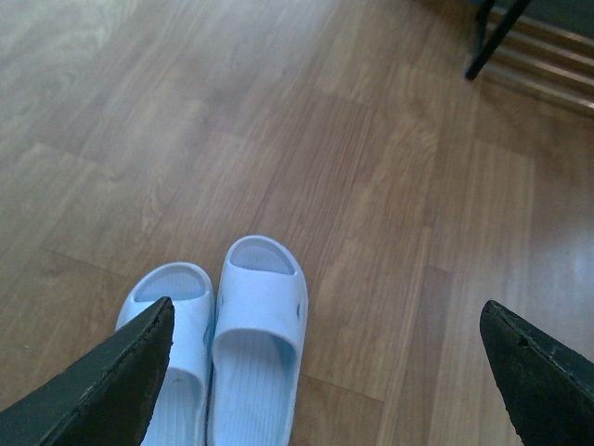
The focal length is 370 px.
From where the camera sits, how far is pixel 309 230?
486 mm

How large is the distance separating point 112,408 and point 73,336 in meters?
0.394

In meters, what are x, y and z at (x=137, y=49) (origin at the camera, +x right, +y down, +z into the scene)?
(-0.251, -0.280, 0.577)

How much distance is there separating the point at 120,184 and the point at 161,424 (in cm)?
29.2

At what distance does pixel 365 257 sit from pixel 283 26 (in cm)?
44.2

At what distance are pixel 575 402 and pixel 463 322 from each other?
43.3 cm

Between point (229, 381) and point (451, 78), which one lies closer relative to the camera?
point (229, 381)

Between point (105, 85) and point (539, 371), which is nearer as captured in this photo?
point (539, 371)

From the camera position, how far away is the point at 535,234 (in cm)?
53.7

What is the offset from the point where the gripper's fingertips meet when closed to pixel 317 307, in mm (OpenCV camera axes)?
(17, 73, 344)

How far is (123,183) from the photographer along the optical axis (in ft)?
1.571

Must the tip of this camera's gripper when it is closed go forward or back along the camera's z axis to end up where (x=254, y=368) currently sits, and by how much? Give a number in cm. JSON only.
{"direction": "forward", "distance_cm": 28.5}

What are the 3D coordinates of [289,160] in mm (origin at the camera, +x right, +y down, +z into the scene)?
(-12, -95, 527)

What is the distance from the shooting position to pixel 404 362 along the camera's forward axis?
1.418 feet

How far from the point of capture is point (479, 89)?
2.137 feet

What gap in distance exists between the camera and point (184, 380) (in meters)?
0.362

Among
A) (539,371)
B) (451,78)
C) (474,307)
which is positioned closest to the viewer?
(539,371)

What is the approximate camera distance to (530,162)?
59.6 cm

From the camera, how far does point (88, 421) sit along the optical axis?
64 mm

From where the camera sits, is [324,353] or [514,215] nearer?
[324,353]

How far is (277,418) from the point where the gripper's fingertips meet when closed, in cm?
32.1

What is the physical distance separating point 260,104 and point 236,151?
9.6cm

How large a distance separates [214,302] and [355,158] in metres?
0.287

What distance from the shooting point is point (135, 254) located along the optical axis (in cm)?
44.3

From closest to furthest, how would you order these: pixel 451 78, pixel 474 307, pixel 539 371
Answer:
pixel 539 371
pixel 474 307
pixel 451 78

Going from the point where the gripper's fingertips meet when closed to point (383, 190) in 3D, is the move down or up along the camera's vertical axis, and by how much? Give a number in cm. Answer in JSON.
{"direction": "up", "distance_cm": 7.6}

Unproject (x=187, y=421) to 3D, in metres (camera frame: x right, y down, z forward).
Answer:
(-0.106, 0.188, 0.355)
